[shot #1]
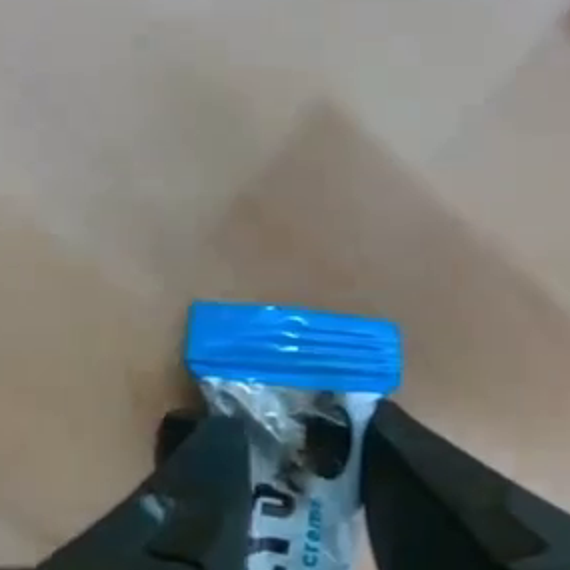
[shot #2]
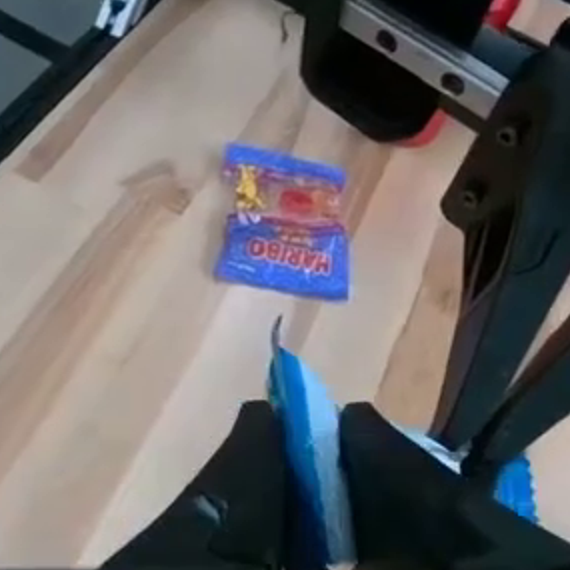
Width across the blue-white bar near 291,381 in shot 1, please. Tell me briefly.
I'd estimate 1.2 centimetres.
